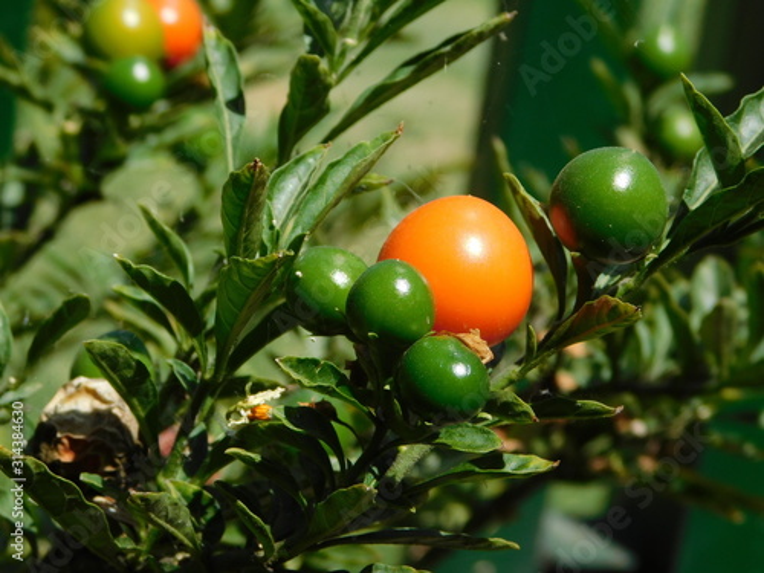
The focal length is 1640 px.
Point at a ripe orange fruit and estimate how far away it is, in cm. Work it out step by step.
Position in the image: (468, 265)
Edges: (419, 208), (518, 324)
Span in pixels = sqrt((518 - 419)^2 + (324 - 208)^2) = 153 px
Actual span ≈ 1.5 cm
Distance = focal length * actual span / span in pixels = 1640 * 1.5 / 153 = 16.1 cm
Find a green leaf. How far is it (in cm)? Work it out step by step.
Position in the image: (417, 71)
Edges: (324, 138), (514, 14)
Span in pixels = sqrt((514 - 324)^2 + (138 - 14)^2) = 227 px
Actual span ≈ 2.4 cm
Distance = focal length * actual span / span in pixels = 1640 * 2.4 / 227 = 17.3 cm
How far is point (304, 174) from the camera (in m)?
0.165
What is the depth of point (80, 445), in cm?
17.0
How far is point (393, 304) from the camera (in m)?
0.147
